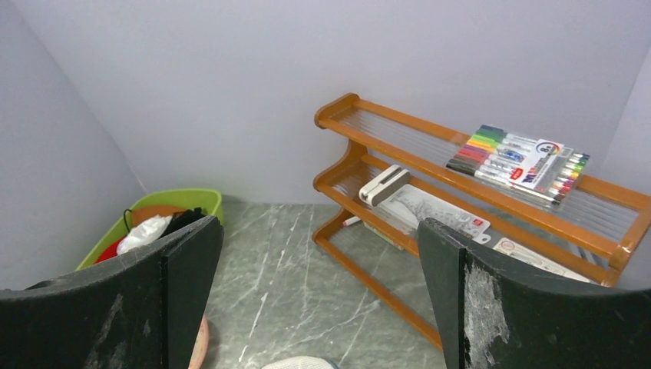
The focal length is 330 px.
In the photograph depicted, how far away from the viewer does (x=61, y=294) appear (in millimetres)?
63

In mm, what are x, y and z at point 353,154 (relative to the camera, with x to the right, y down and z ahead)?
(48, -61, 728)

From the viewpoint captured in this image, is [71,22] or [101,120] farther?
[101,120]

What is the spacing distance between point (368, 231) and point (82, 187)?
29.36 inches

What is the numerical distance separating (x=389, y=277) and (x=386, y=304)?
0.062 metres

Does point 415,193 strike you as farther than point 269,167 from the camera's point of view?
No

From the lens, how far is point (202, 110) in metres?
0.798

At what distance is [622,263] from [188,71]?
31.43 inches

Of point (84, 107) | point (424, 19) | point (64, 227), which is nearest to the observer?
point (424, 19)

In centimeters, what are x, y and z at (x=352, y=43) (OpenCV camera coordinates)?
(3.9, -25.9, 61.7)

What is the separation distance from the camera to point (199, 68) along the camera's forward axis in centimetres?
72.8

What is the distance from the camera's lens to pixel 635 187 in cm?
54.8

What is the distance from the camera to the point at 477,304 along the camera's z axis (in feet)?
0.290

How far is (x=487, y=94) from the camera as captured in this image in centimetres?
61.6

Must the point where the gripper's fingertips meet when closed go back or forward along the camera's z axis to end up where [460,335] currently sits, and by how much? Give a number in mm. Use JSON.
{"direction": "back", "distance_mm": 49}

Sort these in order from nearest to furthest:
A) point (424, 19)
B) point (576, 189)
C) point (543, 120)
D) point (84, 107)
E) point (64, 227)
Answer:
point (576, 189)
point (424, 19)
point (543, 120)
point (64, 227)
point (84, 107)

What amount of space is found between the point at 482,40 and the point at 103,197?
3.275 ft

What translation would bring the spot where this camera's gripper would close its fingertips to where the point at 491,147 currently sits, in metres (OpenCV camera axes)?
(0.225, -0.067, 0.306)

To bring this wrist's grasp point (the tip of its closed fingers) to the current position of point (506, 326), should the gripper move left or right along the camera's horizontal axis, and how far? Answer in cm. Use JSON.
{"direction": "right", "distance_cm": 4.5}

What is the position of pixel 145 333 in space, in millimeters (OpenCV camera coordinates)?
(-50, 40, 88)

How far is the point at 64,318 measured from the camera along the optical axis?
6.2cm

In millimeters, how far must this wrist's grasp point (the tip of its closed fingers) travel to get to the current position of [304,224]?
702

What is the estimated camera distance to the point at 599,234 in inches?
13.32

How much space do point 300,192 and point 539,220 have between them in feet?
2.010

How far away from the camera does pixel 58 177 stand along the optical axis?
2.637 feet

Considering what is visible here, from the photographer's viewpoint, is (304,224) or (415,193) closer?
(415,193)

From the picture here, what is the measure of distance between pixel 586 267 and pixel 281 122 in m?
0.613
